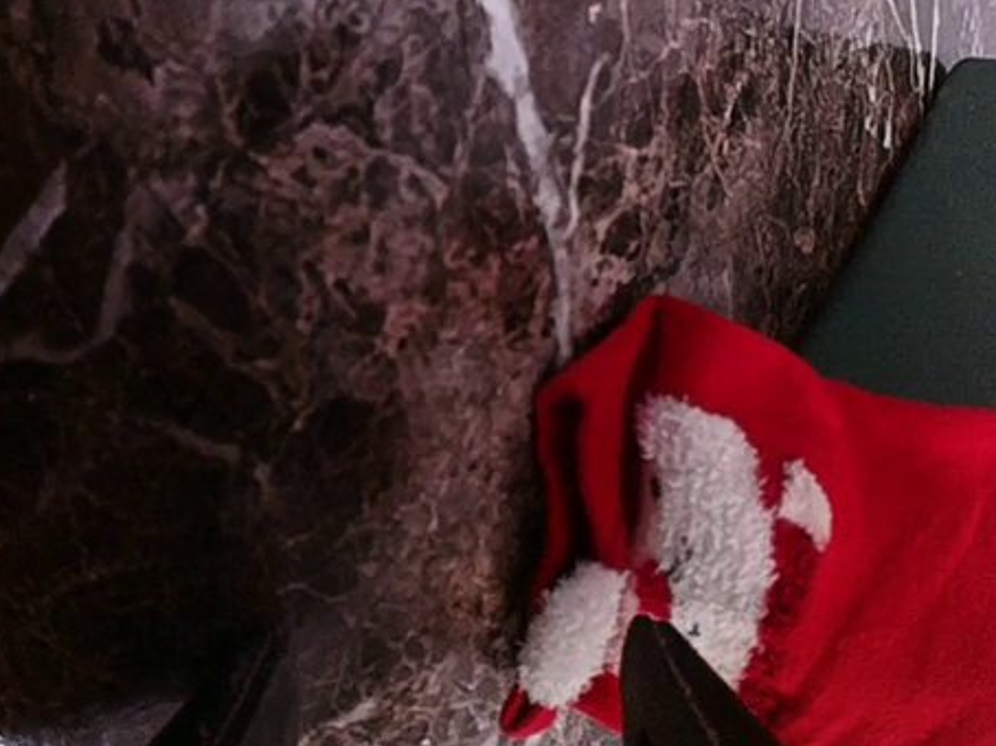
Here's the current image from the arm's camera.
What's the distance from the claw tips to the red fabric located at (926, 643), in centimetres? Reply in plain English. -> The red fabric located at (926, 643) is located 7.0 centimetres from the end effector's fingertips.
